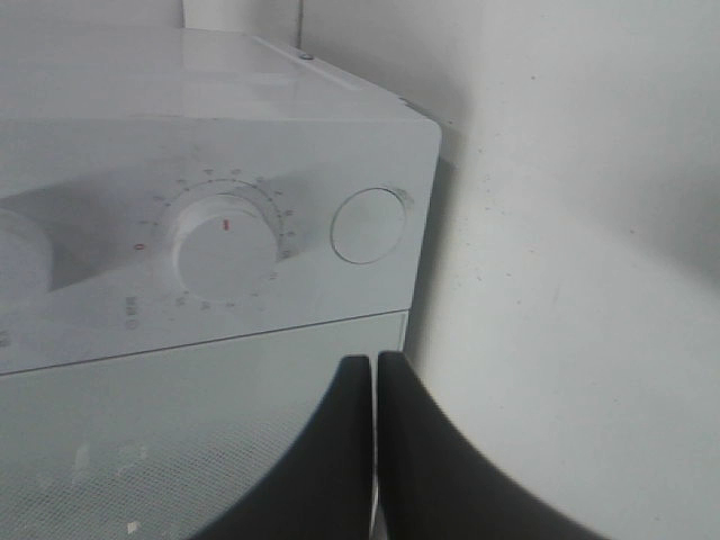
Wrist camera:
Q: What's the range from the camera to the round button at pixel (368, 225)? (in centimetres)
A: 23.9 cm
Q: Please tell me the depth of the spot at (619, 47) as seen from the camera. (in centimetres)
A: 17.9 cm
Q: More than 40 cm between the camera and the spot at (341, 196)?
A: no
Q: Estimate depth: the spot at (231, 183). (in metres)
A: 0.207 m
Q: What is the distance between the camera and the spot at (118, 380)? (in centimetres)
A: 22.5 cm
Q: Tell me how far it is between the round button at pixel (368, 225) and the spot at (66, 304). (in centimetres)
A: 11.8 cm
